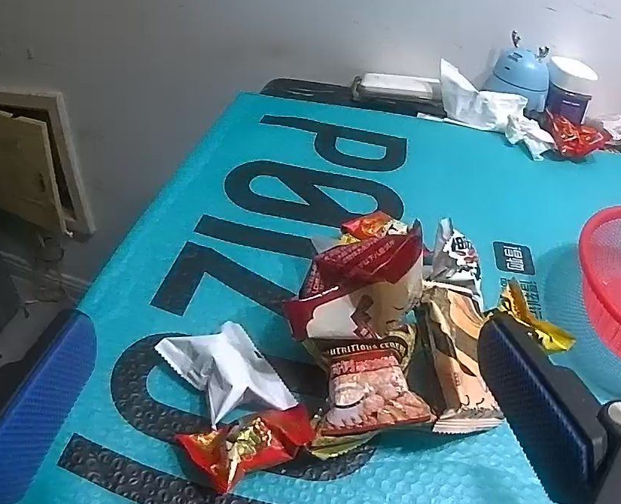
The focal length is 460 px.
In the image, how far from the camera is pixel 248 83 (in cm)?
69.0

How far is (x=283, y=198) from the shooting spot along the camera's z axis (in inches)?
16.92

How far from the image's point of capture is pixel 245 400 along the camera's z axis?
262mm

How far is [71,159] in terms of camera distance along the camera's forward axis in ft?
2.843

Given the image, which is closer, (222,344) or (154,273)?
(222,344)

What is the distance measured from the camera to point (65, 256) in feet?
3.625

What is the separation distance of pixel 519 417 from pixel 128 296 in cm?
29.2

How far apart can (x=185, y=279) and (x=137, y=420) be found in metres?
0.122

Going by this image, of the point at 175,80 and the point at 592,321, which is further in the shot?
the point at 175,80

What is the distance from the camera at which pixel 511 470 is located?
0.249m

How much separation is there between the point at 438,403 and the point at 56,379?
0.710 ft

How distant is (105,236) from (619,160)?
1.035 metres

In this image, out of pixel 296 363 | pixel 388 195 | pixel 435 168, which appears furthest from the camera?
pixel 435 168

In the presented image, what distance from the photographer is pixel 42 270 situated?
1.175 metres

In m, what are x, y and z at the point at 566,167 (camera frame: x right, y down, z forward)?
(0.322, -0.094, 0.509)

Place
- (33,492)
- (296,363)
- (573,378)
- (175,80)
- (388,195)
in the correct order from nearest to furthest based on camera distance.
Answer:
(573,378) < (33,492) < (296,363) < (388,195) < (175,80)

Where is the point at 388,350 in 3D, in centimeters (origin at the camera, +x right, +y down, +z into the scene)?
(4.4, 5.6, 25.3)

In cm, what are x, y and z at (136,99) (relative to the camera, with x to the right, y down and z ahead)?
(-31.1, -26.6, 75.0)

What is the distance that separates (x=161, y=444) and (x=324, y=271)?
14.1 centimetres

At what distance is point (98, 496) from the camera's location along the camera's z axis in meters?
0.213

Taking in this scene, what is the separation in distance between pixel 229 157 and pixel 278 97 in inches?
6.91

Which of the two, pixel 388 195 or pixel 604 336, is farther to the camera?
pixel 388 195

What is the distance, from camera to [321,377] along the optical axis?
0.296 m
